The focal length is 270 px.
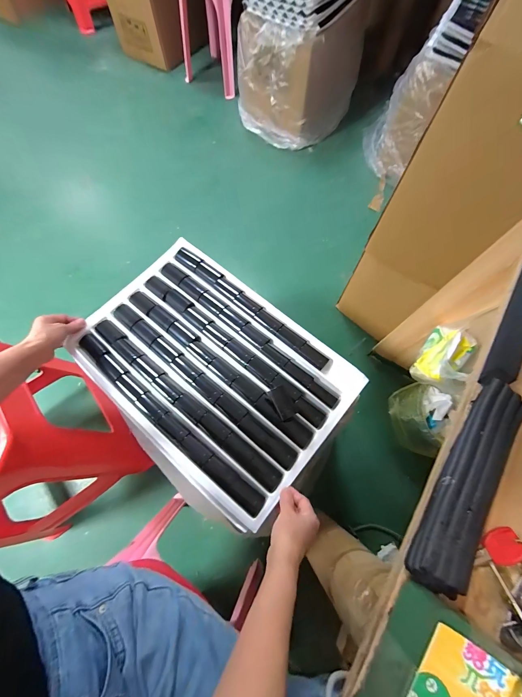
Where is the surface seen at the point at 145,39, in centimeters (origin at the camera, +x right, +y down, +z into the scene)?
(-67.9, -180.8, 160.5)

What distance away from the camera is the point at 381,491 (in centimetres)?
88.4

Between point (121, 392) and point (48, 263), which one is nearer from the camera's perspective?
point (121, 392)

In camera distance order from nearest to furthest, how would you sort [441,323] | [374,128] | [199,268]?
1. [199,268]
2. [441,323]
3. [374,128]

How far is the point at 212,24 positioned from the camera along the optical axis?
1600mm

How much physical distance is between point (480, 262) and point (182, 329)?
61.2cm

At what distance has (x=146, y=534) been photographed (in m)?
0.62

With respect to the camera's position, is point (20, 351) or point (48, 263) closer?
point (20, 351)

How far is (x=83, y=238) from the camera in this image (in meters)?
1.62

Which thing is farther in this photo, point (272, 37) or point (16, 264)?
point (16, 264)

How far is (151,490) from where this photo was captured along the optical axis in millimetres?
896

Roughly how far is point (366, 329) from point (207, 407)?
81.3 cm

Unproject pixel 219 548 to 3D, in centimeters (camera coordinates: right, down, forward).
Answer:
(-12.7, 61.3, 83.8)

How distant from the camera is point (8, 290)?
153.8 cm

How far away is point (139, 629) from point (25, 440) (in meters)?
0.37

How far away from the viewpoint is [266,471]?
47.1 cm

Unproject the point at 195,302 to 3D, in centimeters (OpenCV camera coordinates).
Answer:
(-13.8, -9.6, 57.3)

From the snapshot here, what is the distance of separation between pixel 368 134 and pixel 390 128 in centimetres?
20.7

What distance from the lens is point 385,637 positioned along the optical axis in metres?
0.23

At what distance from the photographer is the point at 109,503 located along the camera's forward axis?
888 mm

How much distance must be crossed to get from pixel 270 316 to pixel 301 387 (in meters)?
0.16

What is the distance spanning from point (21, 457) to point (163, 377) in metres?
0.28

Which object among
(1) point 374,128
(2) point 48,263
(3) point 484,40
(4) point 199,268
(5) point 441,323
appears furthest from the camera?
(2) point 48,263
